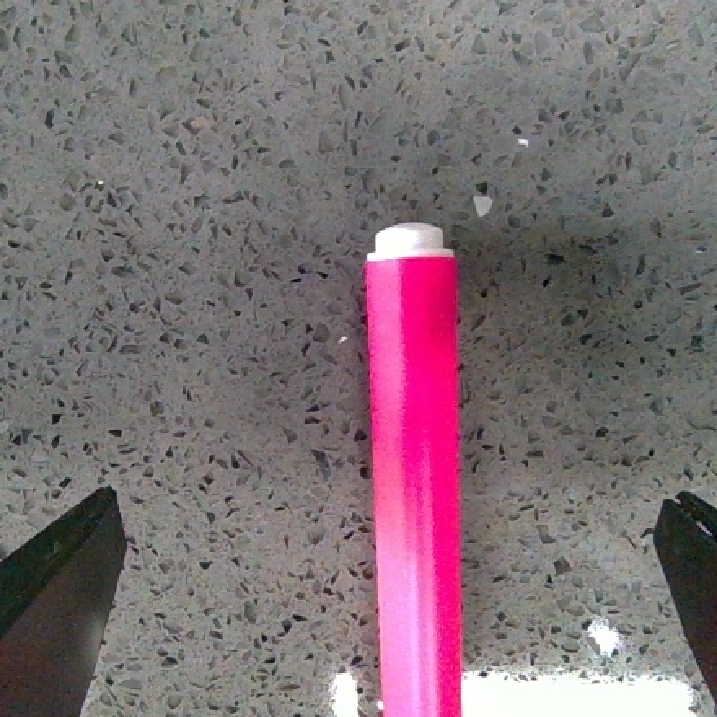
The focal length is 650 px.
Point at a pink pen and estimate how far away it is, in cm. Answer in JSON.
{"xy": [411, 268], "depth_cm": 10.6}
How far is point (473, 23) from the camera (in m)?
0.115
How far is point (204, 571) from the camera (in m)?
0.127
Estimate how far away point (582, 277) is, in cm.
11.8
